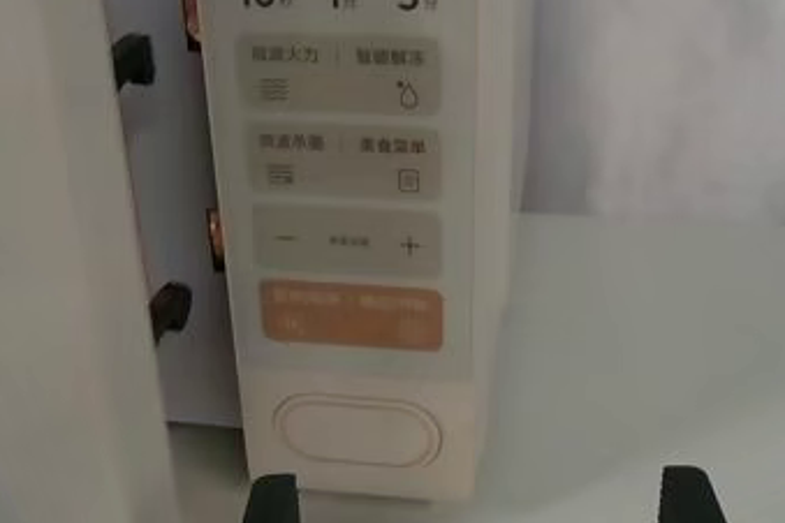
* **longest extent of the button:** 58 millimeters
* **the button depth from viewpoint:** 308 millimeters
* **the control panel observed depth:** 258 millimeters
